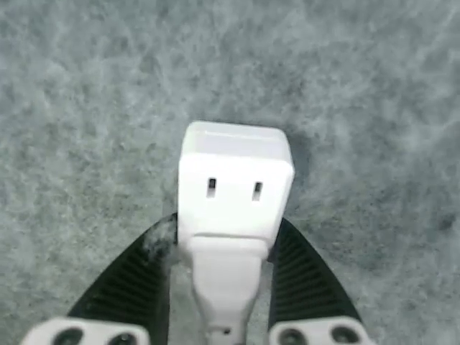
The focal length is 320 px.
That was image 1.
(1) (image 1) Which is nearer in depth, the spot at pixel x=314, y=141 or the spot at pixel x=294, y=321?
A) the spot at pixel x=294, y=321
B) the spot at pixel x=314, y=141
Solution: A
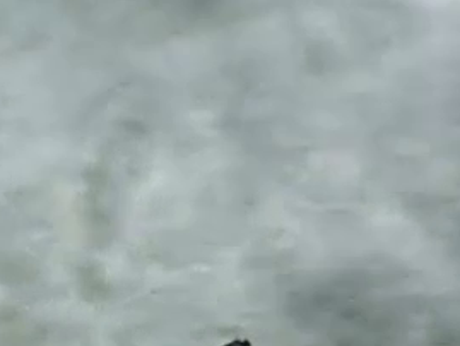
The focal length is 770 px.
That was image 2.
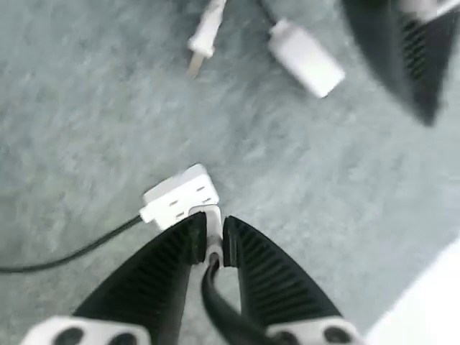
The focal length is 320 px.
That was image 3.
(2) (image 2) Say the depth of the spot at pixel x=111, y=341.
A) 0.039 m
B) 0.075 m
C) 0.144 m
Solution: C
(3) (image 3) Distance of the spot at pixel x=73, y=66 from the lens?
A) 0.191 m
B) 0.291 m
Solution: A
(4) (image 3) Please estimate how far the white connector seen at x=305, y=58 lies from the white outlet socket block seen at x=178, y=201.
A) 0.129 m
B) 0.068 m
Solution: A
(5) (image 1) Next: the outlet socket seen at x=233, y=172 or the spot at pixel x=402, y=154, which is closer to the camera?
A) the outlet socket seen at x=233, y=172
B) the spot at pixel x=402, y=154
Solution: A
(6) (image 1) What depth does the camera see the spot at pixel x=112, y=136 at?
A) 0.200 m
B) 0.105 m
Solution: B
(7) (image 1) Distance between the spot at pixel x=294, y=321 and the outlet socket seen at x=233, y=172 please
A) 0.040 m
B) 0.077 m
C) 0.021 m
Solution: A
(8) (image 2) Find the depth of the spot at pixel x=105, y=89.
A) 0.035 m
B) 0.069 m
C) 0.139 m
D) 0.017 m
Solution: C
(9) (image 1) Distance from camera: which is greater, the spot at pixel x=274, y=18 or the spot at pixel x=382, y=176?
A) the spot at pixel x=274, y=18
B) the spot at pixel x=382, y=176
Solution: B
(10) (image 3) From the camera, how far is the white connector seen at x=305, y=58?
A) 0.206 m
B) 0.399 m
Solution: A
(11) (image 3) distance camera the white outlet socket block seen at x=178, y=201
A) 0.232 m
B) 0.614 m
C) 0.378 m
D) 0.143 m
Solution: A
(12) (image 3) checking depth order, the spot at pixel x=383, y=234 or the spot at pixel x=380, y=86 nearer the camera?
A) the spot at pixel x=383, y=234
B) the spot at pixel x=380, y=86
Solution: B
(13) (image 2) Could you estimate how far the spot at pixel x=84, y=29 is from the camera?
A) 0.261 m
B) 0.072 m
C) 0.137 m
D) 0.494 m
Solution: C
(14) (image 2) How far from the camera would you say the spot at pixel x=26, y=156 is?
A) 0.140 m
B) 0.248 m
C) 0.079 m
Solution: A
